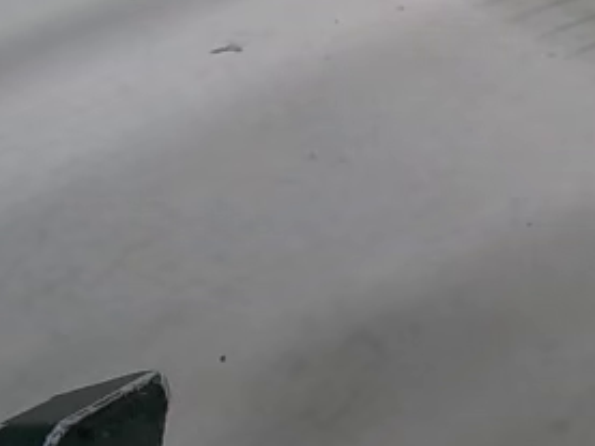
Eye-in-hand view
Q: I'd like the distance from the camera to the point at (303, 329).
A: 6 in, roughly.
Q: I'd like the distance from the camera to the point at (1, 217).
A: 7 in, roughly.
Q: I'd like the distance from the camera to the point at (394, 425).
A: 5 in, roughly.
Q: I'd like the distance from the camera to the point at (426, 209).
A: 7 in, roughly.
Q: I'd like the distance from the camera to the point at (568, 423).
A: 5 in, roughly.
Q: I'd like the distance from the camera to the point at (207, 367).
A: 6 in, roughly.
